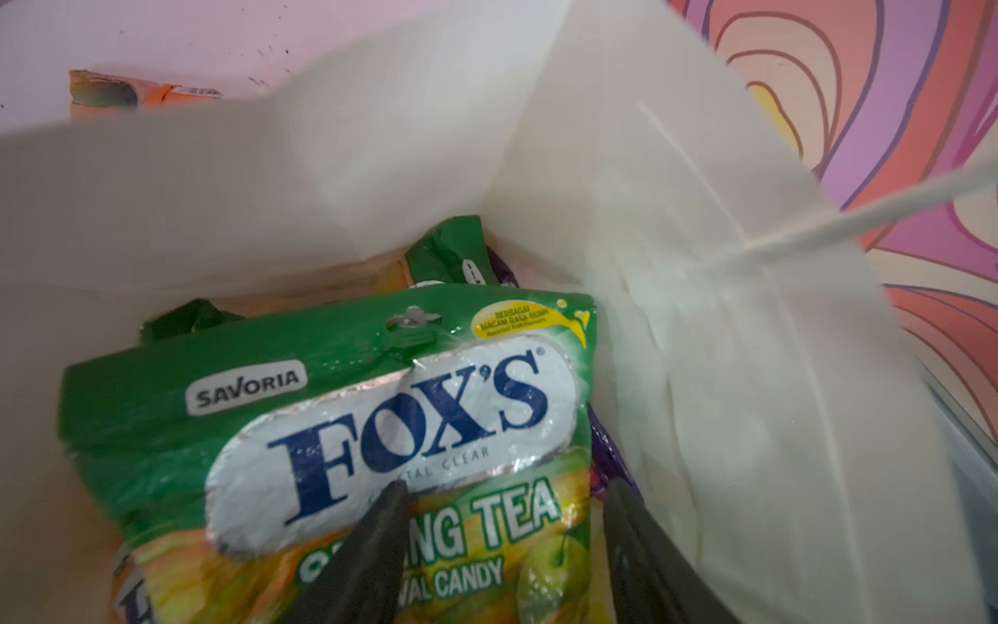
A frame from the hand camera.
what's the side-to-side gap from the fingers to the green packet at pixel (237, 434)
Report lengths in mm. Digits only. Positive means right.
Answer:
-63
